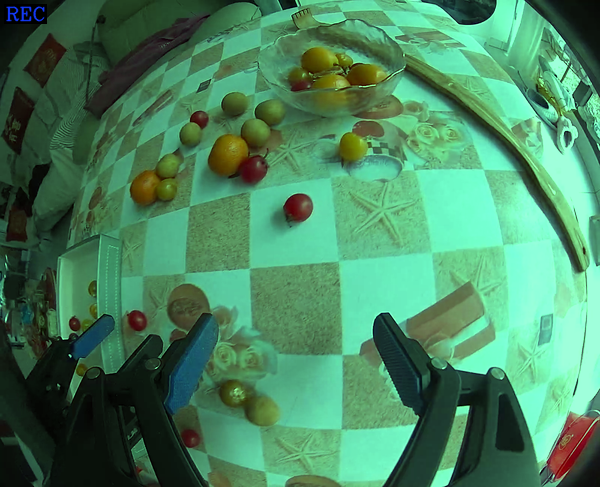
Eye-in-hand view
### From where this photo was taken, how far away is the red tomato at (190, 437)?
In camera coordinates, the red tomato at (190, 437) has a depth of 5.9 in.

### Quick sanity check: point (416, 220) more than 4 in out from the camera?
Yes.

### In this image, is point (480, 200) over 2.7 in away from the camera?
Yes.

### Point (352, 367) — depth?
Relative to the camera, point (352, 367) sits at a depth of 5.5 in.

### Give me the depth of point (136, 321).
Point (136, 321) has a depth from the camera of 7.2 in.

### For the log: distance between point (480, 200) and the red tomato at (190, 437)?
Point (480, 200) and the red tomato at (190, 437) are 12.7 in apart.

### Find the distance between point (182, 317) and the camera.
Seen from the camera, point (182, 317) lies at a depth of 7.2 in.

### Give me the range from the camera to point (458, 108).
In camera coordinates, point (458, 108) has a depth of 5.6 in.

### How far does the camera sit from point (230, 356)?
In camera coordinates, point (230, 356) has a depth of 6.5 in.

